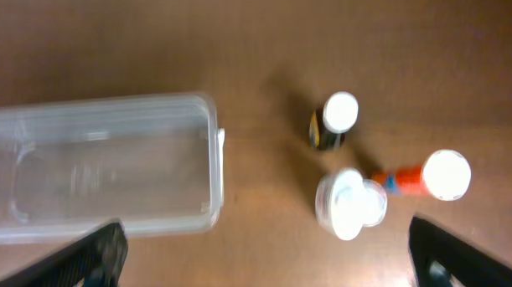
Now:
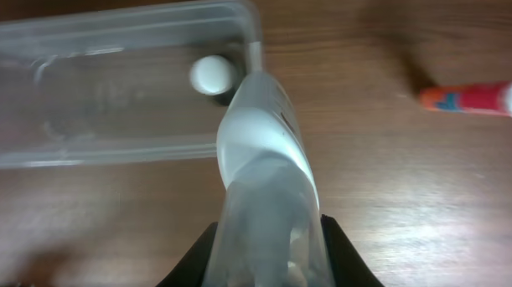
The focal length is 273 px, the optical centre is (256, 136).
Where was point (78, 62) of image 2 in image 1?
[62, 146]
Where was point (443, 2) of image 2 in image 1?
[377, 104]
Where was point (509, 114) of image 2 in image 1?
[427, 191]
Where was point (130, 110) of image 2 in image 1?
[102, 192]
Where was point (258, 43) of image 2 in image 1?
[225, 133]
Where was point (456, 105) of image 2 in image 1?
[394, 187]
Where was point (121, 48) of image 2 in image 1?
[104, 137]
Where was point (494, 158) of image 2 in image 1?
hidden
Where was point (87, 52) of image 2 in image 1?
[72, 139]
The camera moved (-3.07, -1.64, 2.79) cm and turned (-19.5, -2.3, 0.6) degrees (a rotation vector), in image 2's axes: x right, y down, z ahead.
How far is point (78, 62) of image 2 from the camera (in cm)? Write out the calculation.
Same point in image 1: (62, 146)
Lens distortion: small
Without the rotation = (62, 146) rotated by (19.5, 2.3, -0.6) degrees = (69, 54)
Parallax in x = 69 - 78 = -9 px, too small to triangulate
Estimated depth ≈ 34.9 cm
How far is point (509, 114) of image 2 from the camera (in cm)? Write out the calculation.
Same point in image 1: (427, 191)
Lens distortion: small
Without the rotation = (427, 191) rotated by (19.5, 2.3, -0.6) degrees = (441, 95)
Parallax in x = 441 - 509 = -68 px
Pixels from centre = 441 - 256 = 185 px
Depth = (focal length * move right - pixels from centre * move ahead) / parallax = (273 * (-3.07) - 185 * 2.79) / (-68) = (-838.11 - 516.15) / (-68) = -1354.26 / (-68) = 19.9 cm
